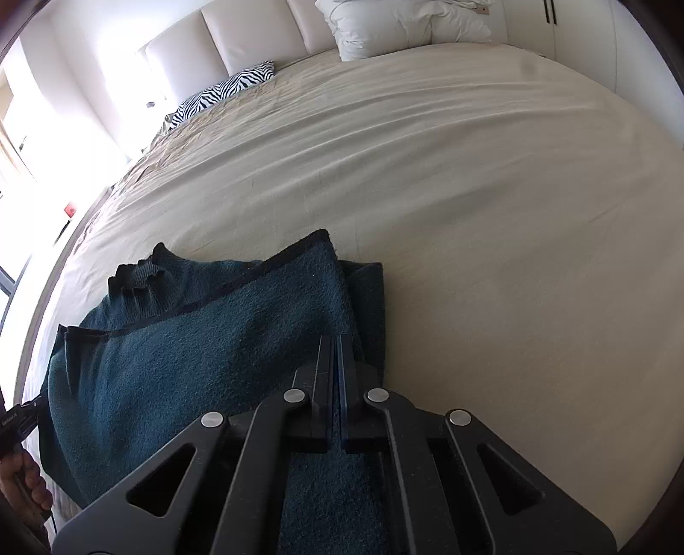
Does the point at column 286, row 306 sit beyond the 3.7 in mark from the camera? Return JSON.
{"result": true}
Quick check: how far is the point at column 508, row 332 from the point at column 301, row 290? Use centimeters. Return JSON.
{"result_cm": 13.3}
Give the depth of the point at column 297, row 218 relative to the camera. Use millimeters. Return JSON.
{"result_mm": 230}
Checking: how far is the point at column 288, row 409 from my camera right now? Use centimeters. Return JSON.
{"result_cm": 7.1}
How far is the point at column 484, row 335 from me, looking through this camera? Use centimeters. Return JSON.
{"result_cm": 12.6}
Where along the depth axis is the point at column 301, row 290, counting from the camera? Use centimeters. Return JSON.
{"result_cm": 17.7}
